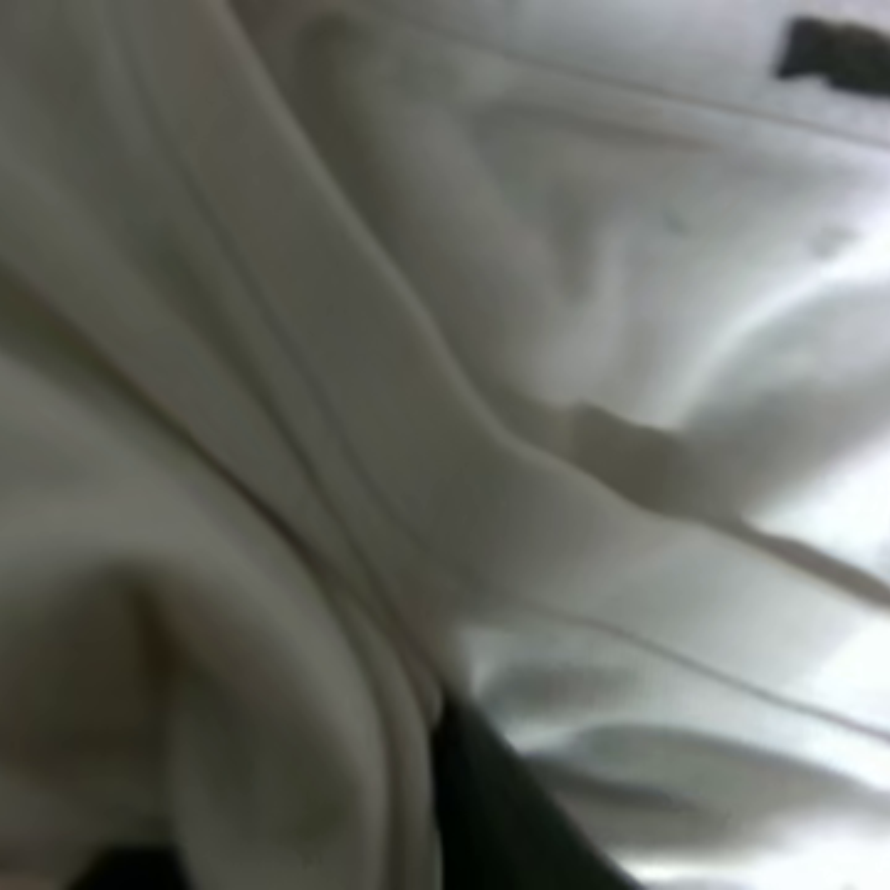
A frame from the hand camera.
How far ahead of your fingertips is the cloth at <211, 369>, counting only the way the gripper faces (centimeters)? Something like 1.9 cm.
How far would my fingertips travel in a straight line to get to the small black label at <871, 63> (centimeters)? My estimate: 10.0 cm.
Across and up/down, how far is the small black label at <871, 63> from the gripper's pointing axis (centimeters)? It's 6.2 cm to the right and 7.2 cm up in the gripper's frame.
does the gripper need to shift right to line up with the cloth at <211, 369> nope
